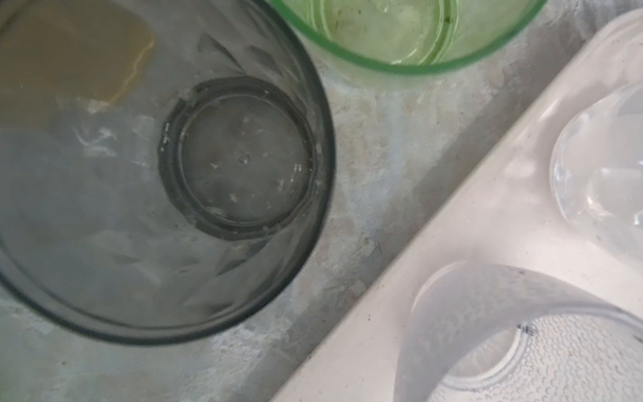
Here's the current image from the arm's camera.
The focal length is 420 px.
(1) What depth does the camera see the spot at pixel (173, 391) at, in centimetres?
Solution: Along the camera's viewing axis, the spot at pixel (173, 391) is 18.0 centimetres out.
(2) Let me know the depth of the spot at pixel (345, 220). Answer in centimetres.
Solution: Relative to the camera, the spot at pixel (345, 220) sits at a depth of 16.9 centimetres.
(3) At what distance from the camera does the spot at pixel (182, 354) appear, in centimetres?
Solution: Along the camera's viewing axis, the spot at pixel (182, 354) is 17.8 centimetres out.
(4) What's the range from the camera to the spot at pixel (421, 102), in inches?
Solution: From the viewpoint of this photo, the spot at pixel (421, 102) is 6.4 inches away.
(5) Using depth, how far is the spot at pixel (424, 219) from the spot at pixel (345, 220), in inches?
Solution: The direct distance between the spot at pixel (424, 219) and the spot at pixel (345, 220) works out to 1.3 inches.
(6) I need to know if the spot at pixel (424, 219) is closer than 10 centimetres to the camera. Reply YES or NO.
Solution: NO.
